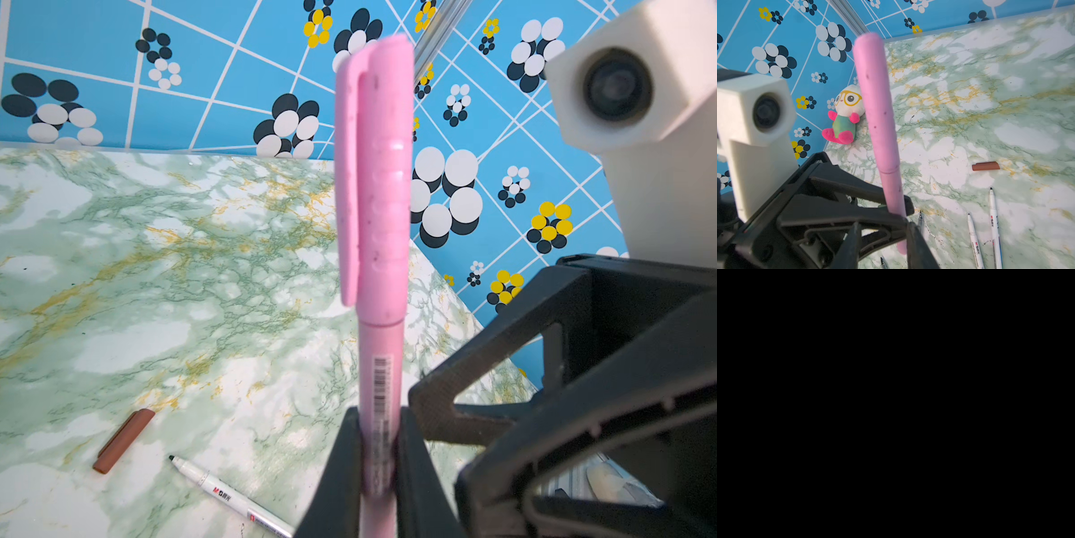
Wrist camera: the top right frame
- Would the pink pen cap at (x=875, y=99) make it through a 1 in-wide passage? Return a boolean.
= true
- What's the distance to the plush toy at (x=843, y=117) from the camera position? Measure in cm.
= 51.4
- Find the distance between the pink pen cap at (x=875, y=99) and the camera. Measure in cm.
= 6.5
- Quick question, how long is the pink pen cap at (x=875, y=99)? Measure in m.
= 0.089
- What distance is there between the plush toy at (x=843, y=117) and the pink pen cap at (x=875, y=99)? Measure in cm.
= 46.8
